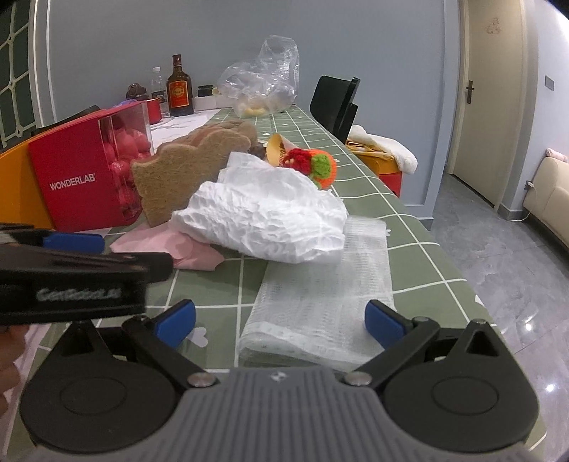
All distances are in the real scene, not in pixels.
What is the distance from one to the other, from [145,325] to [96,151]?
0.644 ft

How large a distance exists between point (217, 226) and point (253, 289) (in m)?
0.049

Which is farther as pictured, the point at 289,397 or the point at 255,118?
the point at 255,118

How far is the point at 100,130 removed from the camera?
187mm

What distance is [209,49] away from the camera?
890 mm

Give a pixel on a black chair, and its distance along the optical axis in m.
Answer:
[334,103], 0.653 m

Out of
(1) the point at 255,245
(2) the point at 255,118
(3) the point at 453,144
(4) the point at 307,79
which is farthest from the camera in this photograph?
(3) the point at 453,144

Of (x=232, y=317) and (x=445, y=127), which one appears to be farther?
(x=445, y=127)

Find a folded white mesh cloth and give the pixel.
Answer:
[320,295]

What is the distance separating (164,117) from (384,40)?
103.9 cm

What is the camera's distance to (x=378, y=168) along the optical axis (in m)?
0.926

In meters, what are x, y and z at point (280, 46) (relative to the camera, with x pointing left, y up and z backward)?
(0.004, 0.760, -0.848)

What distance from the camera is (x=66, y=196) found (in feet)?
0.705

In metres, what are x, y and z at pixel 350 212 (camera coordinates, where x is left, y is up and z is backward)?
(-0.069, 0.027, -0.258)

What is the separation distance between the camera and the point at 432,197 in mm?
1423

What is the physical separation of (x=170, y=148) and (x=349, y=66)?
112.5cm

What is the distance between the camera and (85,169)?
0.204 metres

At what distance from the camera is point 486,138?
5.895 feet

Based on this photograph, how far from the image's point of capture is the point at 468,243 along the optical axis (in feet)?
4.626
